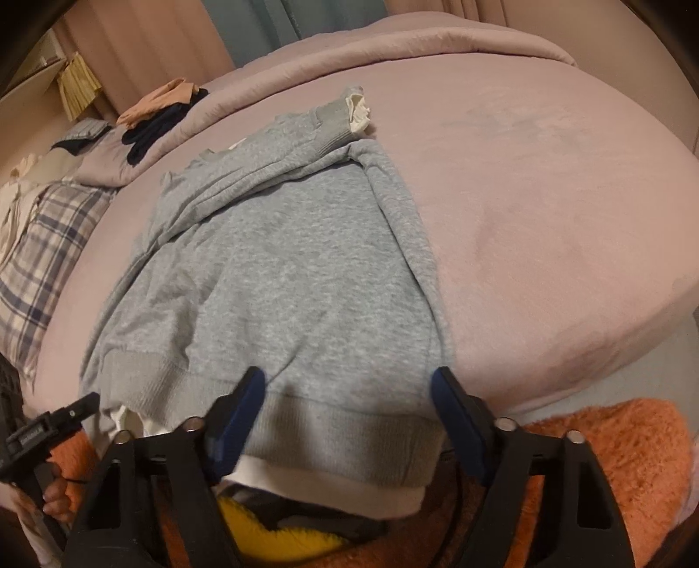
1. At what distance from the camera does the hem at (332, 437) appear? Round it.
12 cm.
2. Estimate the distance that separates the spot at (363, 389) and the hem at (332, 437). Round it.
3 cm.
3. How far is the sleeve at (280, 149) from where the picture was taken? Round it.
27 cm.
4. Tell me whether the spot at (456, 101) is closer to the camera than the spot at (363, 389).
No.
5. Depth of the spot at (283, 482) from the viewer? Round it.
11 cm.
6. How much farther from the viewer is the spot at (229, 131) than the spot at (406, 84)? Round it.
13 cm.
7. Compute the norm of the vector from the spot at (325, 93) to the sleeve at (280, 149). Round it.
26 cm.
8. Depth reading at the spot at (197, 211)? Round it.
24 cm.
